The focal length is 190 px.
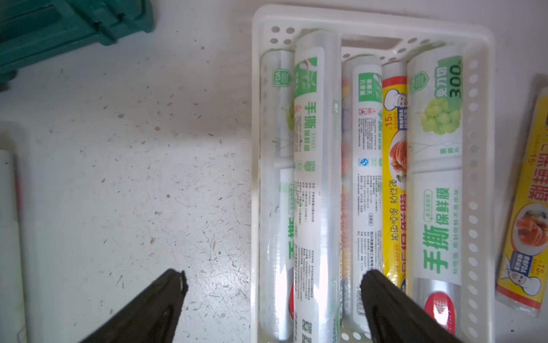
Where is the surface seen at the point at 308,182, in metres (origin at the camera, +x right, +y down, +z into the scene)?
(0.033, 0.010, 0.181)

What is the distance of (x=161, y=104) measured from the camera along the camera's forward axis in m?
0.241

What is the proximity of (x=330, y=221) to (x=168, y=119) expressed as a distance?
22.4cm

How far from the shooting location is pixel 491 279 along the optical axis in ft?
0.680

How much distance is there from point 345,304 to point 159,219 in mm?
248

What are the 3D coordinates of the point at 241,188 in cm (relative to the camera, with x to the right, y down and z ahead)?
(-4.2, 2.2, 25.2)

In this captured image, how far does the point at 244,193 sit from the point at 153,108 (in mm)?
153

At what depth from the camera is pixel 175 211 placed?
0.243m

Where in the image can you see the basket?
(480, 149)

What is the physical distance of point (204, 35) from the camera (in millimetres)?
248

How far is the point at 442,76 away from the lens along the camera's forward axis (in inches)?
7.51

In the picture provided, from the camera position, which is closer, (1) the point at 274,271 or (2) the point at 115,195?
(1) the point at 274,271

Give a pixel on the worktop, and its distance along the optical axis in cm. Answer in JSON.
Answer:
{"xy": [133, 178], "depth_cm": 23.8}

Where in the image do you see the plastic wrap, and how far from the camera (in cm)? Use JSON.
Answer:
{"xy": [436, 149], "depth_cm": 19.3}

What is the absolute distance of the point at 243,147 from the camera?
0.827ft

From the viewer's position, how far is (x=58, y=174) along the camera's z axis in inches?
9.02

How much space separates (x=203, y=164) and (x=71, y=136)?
0.158m

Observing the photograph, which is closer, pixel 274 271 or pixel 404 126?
pixel 274 271

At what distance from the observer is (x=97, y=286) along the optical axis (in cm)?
23.4

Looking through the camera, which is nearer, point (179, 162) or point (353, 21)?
point (353, 21)
